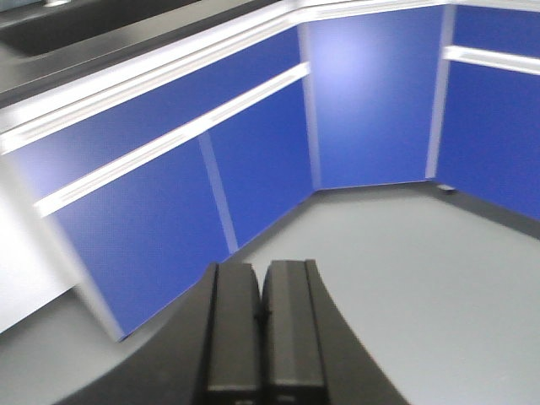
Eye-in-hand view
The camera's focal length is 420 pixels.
Question: Could you estimate how far the spot at (285, 89) is from the camera in m?
Answer: 1.151 metres

Question: checking depth order, the spot at (435, 153) or the spot at (241, 131) nearer the camera?
Answer: The spot at (241, 131)

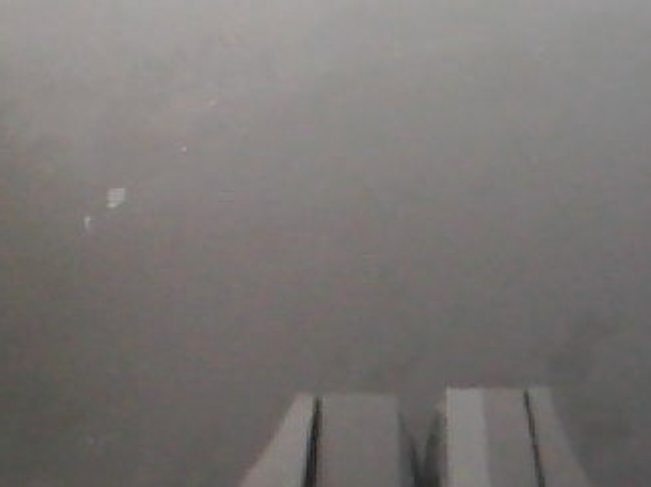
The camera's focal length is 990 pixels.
Question: Could you estimate how far the spot at (209, 5) is from the camera in m?
Answer: 0.556 metres

Question: checking depth order, the spot at (383, 125) or the spot at (343, 471) nearer the camera?
Answer: The spot at (343, 471)

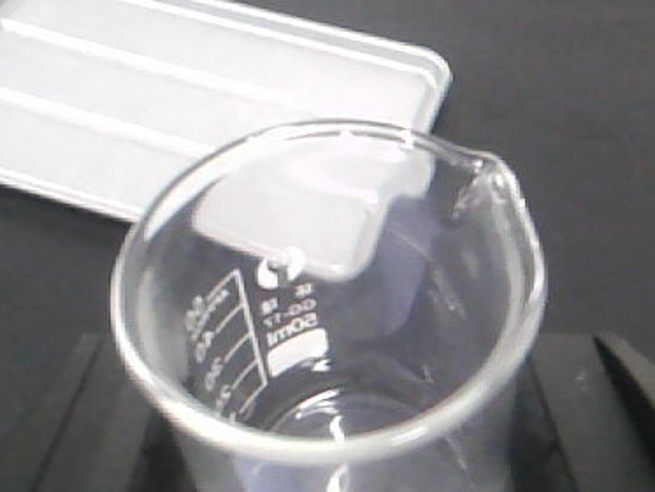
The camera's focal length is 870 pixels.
Question: Could you estimate how far the spot at (638, 489) is from the camera in m?
Answer: 0.064 metres

Question: checking depth order, the spot at (475, 257) or the spot at (439, 387) nearer the camera?
Answer: The spot at (475, 257)

